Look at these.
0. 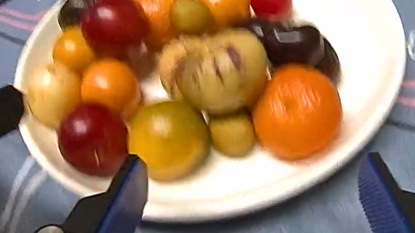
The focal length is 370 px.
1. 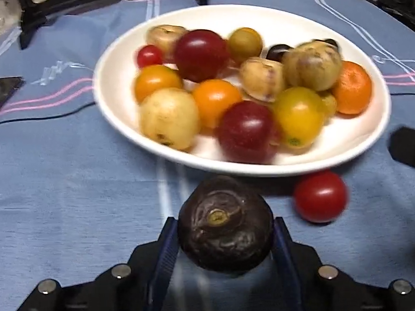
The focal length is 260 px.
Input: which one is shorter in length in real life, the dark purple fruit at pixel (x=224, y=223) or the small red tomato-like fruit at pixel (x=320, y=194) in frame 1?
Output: The small red tomato-like fruit.
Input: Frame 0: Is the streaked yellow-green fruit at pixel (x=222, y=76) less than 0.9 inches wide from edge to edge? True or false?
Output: False.
